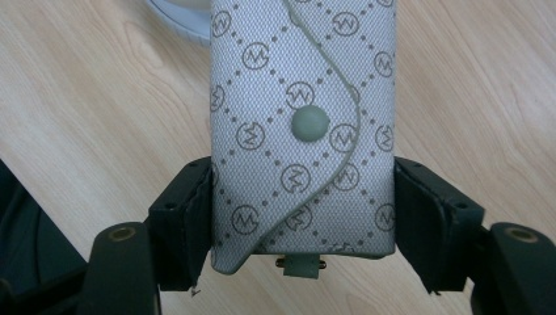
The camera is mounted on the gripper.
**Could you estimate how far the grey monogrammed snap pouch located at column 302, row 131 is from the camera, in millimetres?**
~78 millimetres.

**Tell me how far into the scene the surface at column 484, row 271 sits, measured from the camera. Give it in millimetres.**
~64 millimetres.

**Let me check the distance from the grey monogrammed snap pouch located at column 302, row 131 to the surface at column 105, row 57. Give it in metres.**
~0.207 metres.

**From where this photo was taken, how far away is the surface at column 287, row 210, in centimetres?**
~8.1 centimetres.

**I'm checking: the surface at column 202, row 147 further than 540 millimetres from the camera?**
No.

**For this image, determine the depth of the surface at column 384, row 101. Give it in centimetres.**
~8.3 centimetres.

